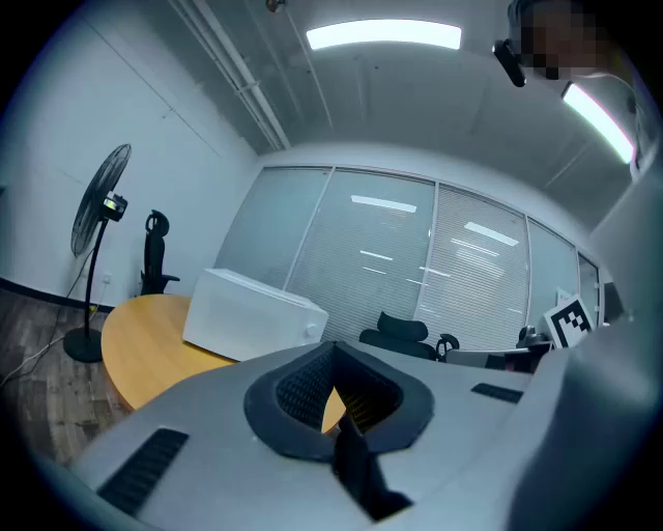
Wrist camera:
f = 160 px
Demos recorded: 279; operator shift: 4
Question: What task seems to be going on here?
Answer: The gripper seems to be facing a white box-shaped object on a wooden table, but the exact task isn't clear.

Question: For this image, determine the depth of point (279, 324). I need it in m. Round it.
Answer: 0.47

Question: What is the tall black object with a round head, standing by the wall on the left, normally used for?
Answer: It is a standing fan, used to blow air and keep people cool.

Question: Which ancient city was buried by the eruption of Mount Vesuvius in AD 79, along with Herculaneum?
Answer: Pompeii was buried by the eruption along with Herculaneum.

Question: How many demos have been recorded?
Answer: 279 demos have been recorded.

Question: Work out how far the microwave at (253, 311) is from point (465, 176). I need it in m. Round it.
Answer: 2.12

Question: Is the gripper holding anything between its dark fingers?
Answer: No, the gripper does not appear to be holding anything.

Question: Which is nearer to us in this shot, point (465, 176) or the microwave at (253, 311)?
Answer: microwave at (253, 311)

